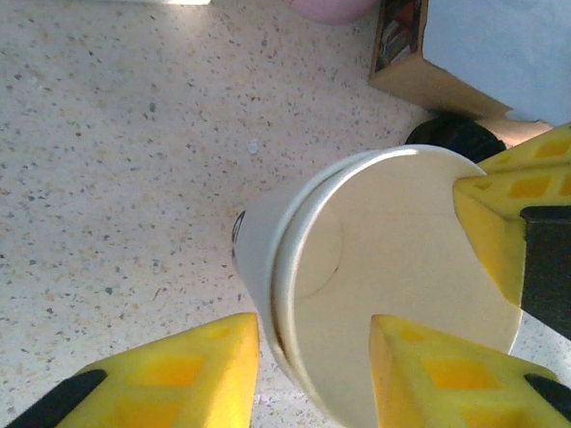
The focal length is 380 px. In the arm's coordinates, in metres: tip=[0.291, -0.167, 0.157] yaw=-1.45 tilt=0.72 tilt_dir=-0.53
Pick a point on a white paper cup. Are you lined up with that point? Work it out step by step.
White paper cup: at (371, 242)
Spot straight below the gripper: (199, 271)
Offset right in the image ≈ 0.062 m
Offset up in the image ≈ 0.020 m
Image right, in the arm's axes = (cos(yaw), sin(yaw)) = (cos(-1.45), sin(-1.45)) = (0.121, -0.993)
Image up, in the arm's axes = (-sin(yaw), cos(yaw)) = (0.993, 0.121)
Move = offset right × image right + offset up × image up = 0.062 × (0.121, -0.993) + 0.020 × (0.993, 0.121) = (0.027, -0.059) m
New position = tip + move = (0.291, -0.167) + (0.027, -0.059) = (0.318, -0.226) m
Length of the move = √(0.027² + (-0.059)²) = 0.065 m
Lined up (within 0.02 m)? 0.065 ≥ 0.02, so no
